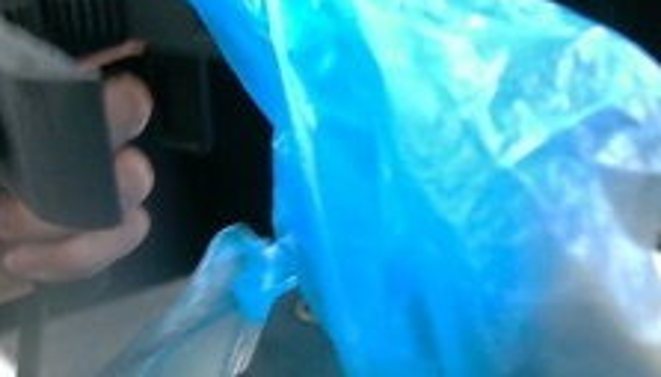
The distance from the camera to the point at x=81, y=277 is 8in.
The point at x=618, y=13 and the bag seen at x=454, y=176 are 69in apart.
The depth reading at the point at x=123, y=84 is 7in.
